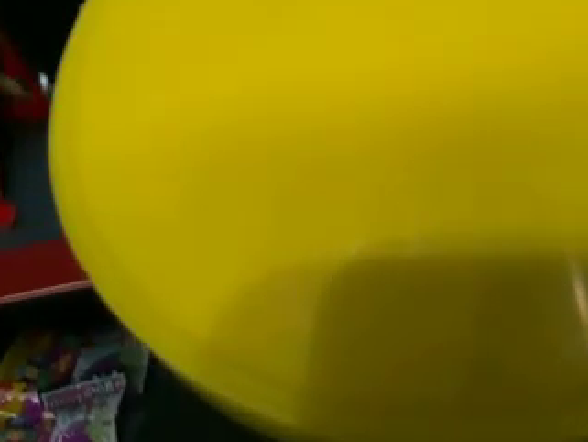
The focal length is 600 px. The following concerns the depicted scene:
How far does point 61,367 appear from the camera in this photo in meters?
0.858

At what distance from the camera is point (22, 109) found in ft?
1.896

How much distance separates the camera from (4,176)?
1.647 feet

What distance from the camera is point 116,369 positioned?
835 millimetres

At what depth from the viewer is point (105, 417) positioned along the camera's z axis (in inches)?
30.20

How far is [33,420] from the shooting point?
31.17 inches

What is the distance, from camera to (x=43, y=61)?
23.76 inches
